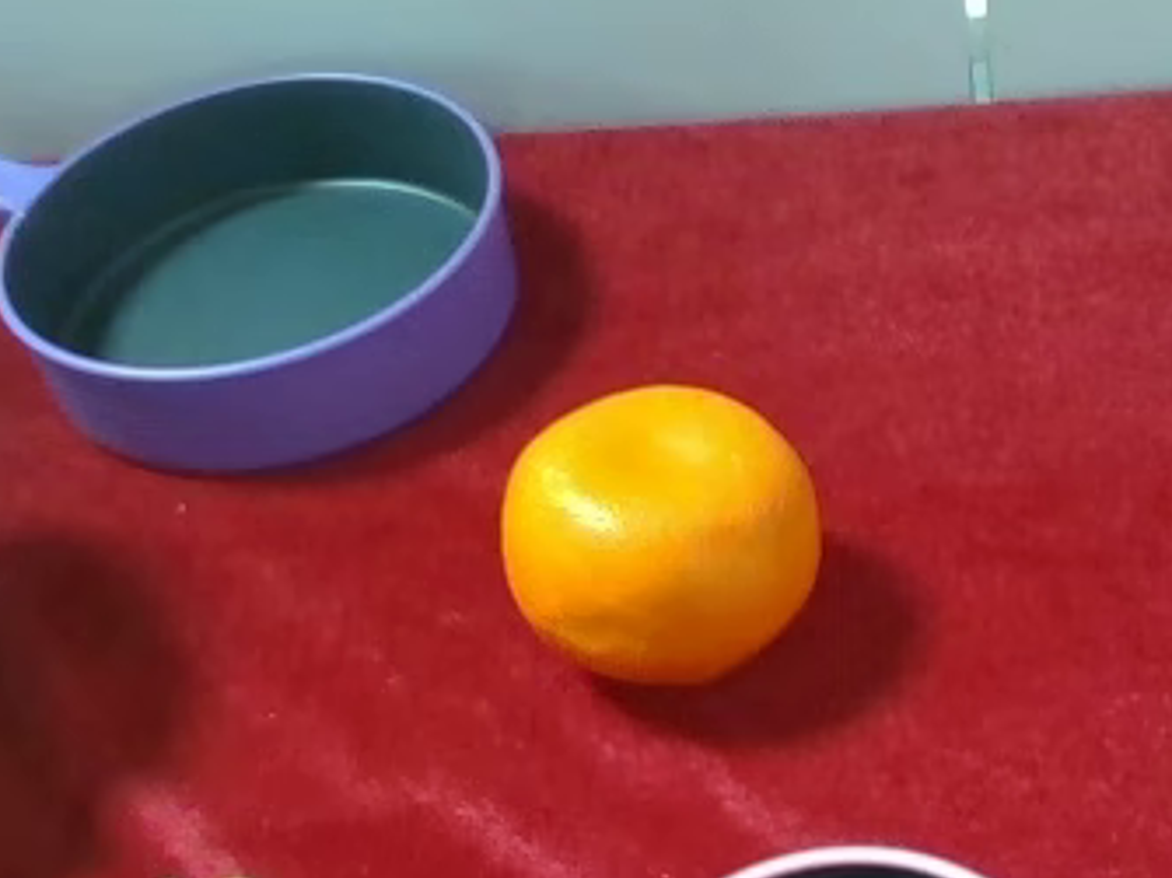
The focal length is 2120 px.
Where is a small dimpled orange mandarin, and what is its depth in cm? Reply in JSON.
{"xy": [662, 522], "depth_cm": 46.7}
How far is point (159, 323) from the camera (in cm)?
62.6
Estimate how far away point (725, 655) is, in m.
0.485
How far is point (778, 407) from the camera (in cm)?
57.5
